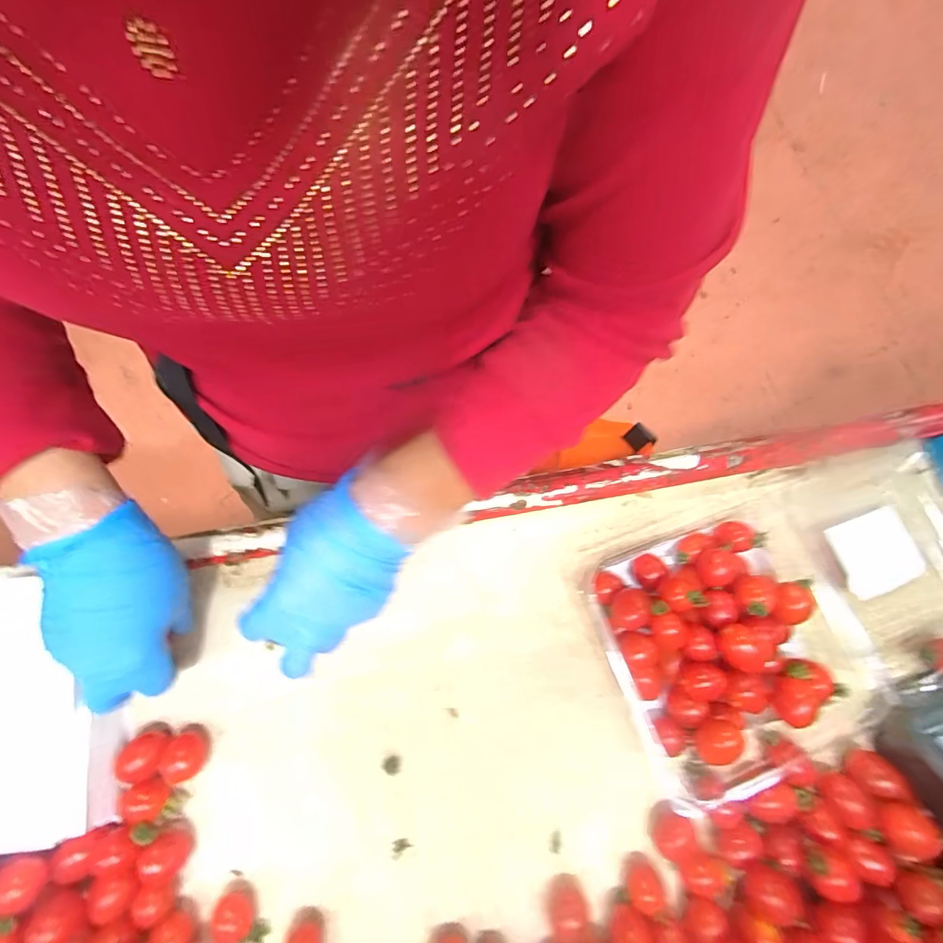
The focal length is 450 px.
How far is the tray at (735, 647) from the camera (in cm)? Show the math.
Opposite edges: (657, 540), (765, 790)
True size ≈ 20.3 cm
Size in the image = √((765 − 657)² + (790 − 540)²) = 272 px
Distance = focal length × true size ÷ size in the image = 450 × 20.3 ÷ 272 = 33.6 cm
